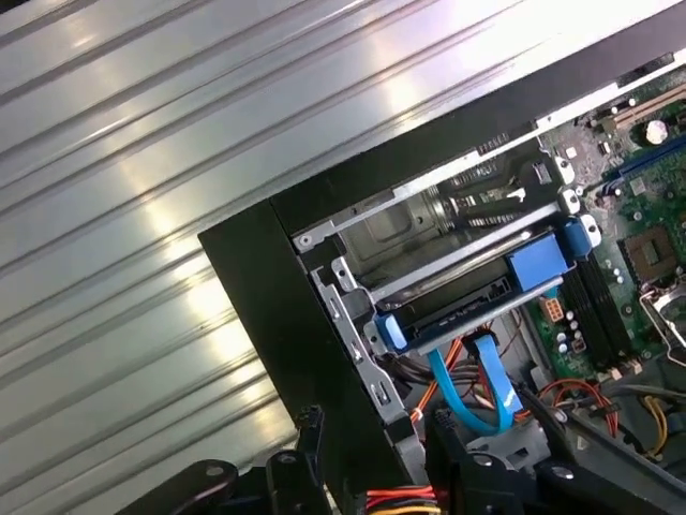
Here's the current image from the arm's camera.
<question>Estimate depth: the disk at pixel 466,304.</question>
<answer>22 cm</answer>
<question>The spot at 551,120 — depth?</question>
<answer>20 cm</answer>
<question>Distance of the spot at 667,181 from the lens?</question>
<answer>37 cm</answer>
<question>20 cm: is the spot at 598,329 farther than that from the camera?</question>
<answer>Yes</answer>
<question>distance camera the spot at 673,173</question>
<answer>37 cm</answer>
